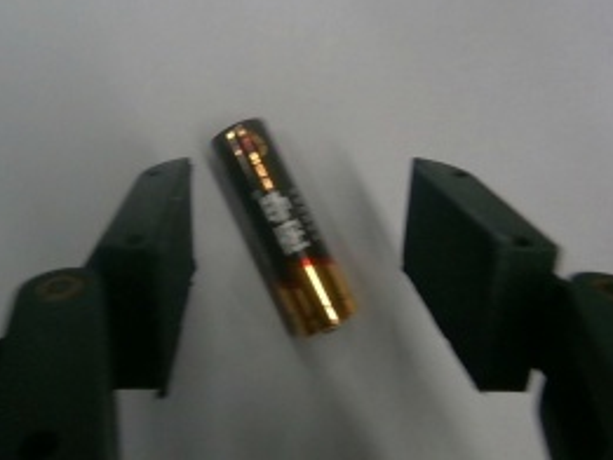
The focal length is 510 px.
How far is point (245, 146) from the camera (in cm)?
11.5
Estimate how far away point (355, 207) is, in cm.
12.6
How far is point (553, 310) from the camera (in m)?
0.068
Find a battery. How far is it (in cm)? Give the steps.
Position in the image: (304, 275)
Opposite edges: (228, 127), (329, 329)
Size in pixels = √((329 - 228)² + (329 - 127)²) = 226 px
True size ≈ 5.0 cm
Depth = focal length · true size / size in pixels = 510 · 5.0 / 226 = 11.3 cm
